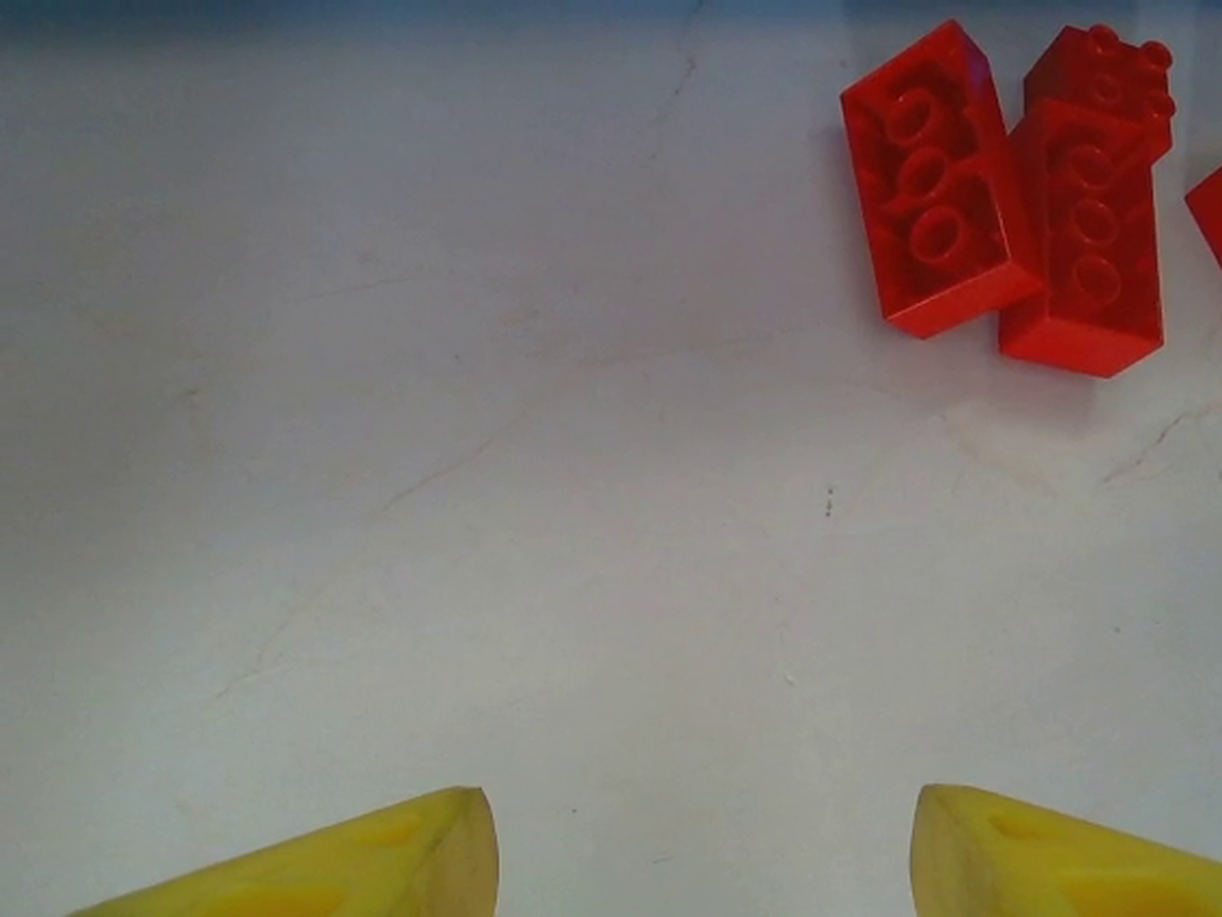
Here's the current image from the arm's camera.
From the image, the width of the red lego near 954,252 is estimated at 3 centimeters.
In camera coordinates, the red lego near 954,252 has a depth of 19 centimeters.
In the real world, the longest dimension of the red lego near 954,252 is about 7 centimeters.
